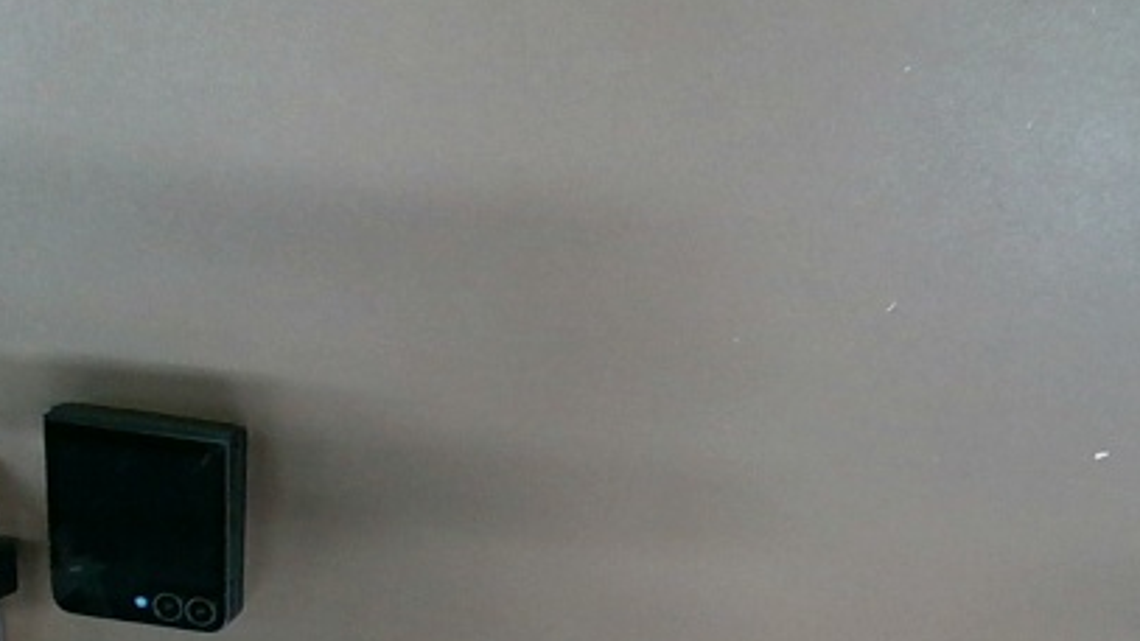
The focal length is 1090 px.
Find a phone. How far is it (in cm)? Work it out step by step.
Position in the image: (147, 513)
Endpoints: (145, 412), (145, 622)
Size in pixels = 622 - 412 = 210 px
Physical size ≈ 8.4 cm
Distance = focal length · physical size / size in pixels = 1090 · 8.4 / 210 = 43.6 cm
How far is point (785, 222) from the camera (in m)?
0.390
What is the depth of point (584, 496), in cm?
42.1
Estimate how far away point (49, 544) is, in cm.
43.7
